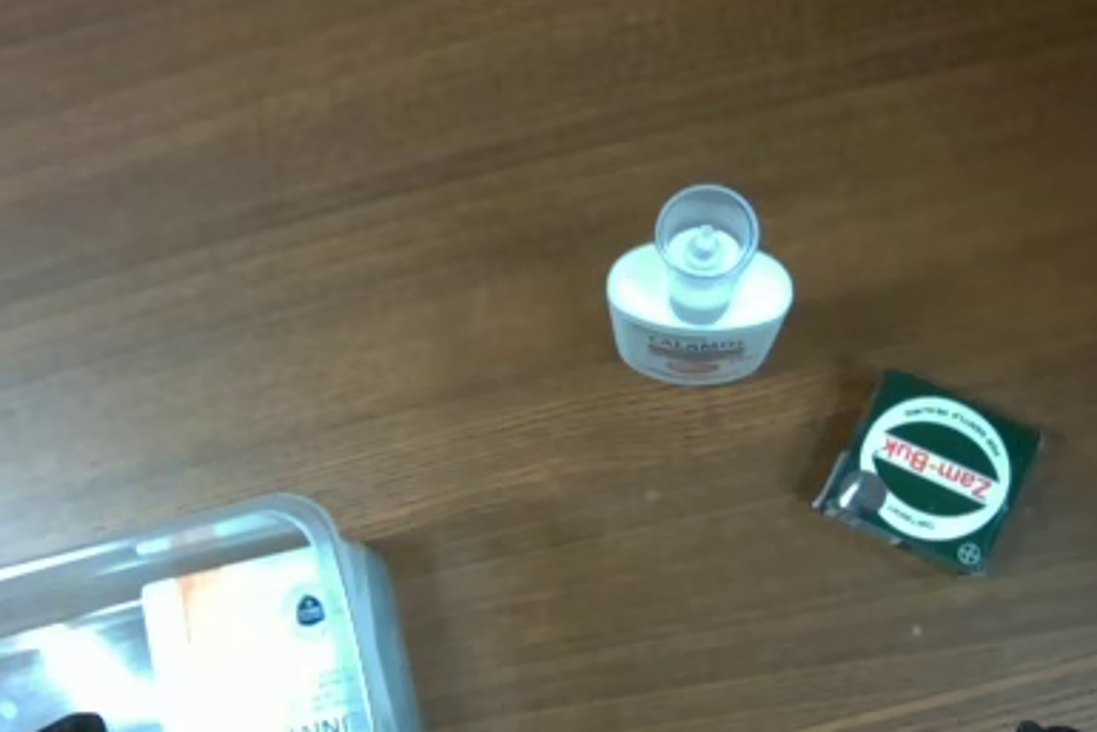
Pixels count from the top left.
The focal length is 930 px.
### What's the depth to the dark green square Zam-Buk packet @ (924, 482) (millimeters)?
359 millimeters

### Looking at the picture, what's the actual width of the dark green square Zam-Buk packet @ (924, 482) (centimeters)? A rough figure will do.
6 centimeters

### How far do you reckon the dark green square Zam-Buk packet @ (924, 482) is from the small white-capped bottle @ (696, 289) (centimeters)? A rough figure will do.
14 centimeters

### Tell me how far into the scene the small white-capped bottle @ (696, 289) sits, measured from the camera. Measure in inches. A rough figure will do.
11 inches

